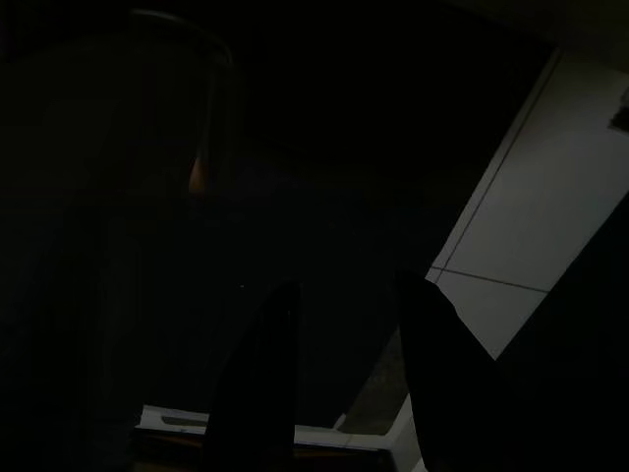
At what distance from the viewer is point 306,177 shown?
0.573m

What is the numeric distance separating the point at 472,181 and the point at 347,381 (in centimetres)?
45.8

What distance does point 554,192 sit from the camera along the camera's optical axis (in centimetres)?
62.3

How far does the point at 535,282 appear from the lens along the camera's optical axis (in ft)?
2.321

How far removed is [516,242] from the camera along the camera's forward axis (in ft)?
2.175

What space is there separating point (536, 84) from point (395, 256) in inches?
12.47

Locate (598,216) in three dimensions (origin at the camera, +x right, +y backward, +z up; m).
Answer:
(0.466, -0.651, 0.018)

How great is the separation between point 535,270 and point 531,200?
0.475 feet

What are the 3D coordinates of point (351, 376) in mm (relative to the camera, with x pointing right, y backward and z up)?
(72, -789, -294)

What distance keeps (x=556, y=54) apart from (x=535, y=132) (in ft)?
0.338

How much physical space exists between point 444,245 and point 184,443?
0.695 metres

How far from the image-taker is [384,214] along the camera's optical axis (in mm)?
614

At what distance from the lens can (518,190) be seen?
617 mm

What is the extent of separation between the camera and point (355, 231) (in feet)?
2.045

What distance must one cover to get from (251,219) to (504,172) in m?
0.390

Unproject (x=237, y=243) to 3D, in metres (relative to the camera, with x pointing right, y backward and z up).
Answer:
(-0.120, -0.614, -0.023)

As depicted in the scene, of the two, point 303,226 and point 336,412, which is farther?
point 336,412

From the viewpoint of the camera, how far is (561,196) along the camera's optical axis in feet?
2.061

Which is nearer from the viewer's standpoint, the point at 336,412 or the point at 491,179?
the point at 491,179

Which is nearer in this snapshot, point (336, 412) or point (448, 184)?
point (448, 184)

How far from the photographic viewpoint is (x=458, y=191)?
23.93 inches
